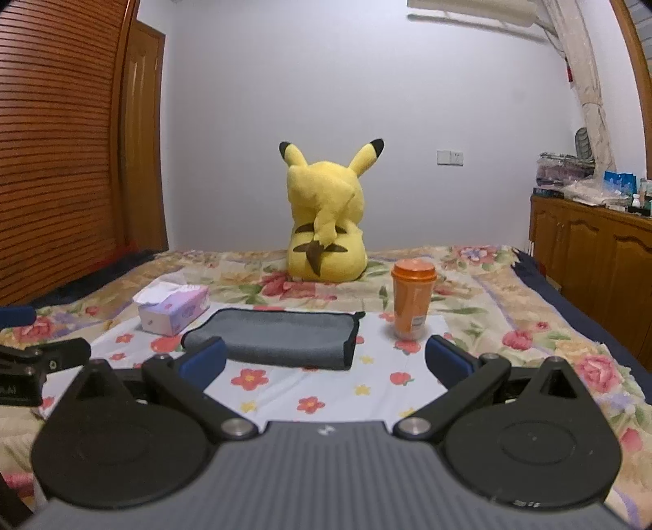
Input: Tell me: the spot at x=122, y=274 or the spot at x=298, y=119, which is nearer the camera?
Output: The spot at x=122, y=274
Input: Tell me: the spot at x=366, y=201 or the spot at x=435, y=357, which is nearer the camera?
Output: The spot at x=435, y=357
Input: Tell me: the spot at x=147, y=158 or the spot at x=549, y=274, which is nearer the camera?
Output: The spot at x=549, y=274
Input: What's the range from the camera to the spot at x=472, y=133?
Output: 5.1ft
